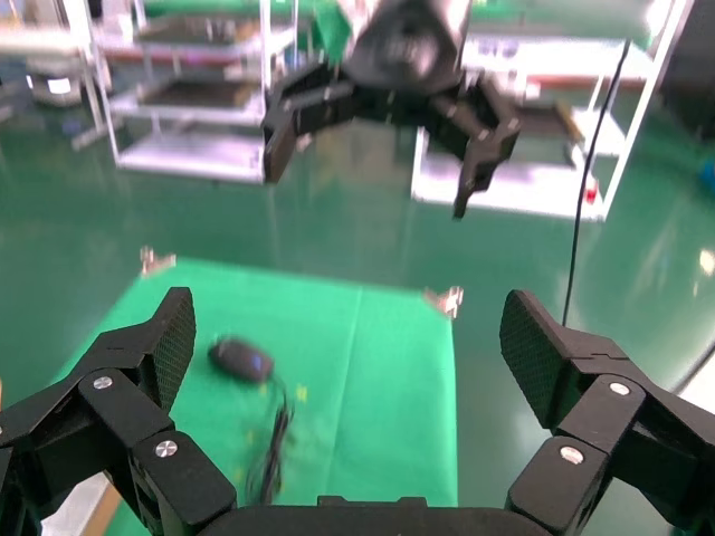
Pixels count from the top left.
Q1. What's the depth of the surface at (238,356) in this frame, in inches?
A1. Somewhere near 27.3 inches.

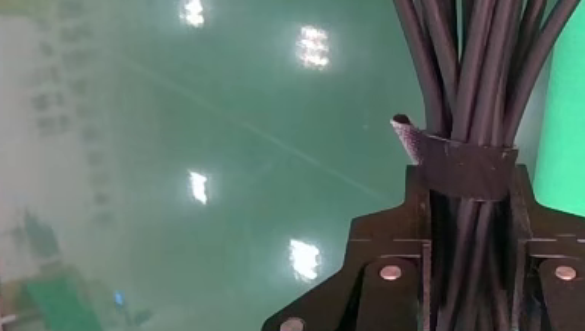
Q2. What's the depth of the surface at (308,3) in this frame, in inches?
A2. Somewhere near 22.0 inches.

